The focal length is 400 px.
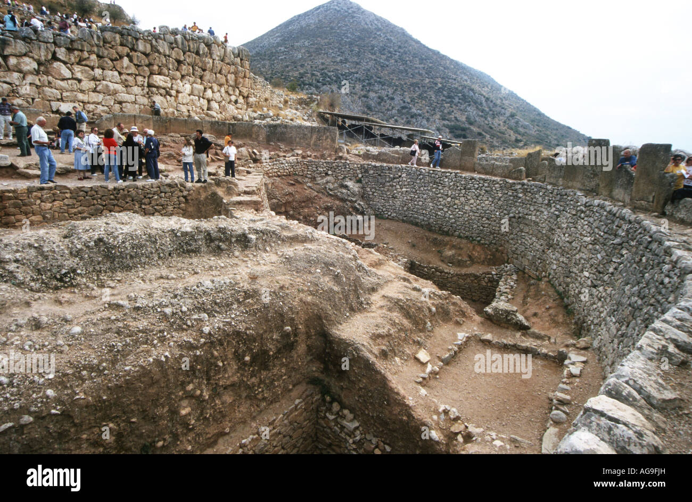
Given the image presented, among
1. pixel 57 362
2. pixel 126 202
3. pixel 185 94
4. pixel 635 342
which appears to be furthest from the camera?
pixel 185 94

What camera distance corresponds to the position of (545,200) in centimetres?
1176

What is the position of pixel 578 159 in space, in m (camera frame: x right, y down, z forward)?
(6.30, -2.48, 10.82)

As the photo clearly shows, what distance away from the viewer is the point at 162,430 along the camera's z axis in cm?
413

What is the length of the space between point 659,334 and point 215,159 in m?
11.5

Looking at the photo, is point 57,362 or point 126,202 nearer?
point 57,362

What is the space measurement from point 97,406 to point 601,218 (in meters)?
9.22

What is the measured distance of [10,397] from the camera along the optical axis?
3.43m

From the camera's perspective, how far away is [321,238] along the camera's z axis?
7012 mm

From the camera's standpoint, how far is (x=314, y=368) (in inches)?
218

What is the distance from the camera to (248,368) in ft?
16.0

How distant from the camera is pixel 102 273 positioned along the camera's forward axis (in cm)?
498

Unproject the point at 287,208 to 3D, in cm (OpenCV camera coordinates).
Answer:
(-226, -163, 1530)

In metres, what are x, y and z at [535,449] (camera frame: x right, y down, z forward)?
(2.36, 2.46, 4.96)

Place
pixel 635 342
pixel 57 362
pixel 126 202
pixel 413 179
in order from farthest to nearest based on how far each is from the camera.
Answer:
1. pixel 413 179
2. pixel 126 202
3. pixel 635 342
4. pixel 57 362

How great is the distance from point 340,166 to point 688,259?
1317 cm

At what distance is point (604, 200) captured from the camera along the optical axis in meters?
9.00

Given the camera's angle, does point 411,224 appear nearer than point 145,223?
No

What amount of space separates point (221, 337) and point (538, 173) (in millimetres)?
12578

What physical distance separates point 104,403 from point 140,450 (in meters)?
0.64

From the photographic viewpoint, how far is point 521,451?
4.93 metres

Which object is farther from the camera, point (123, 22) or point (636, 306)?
point (123, 22)
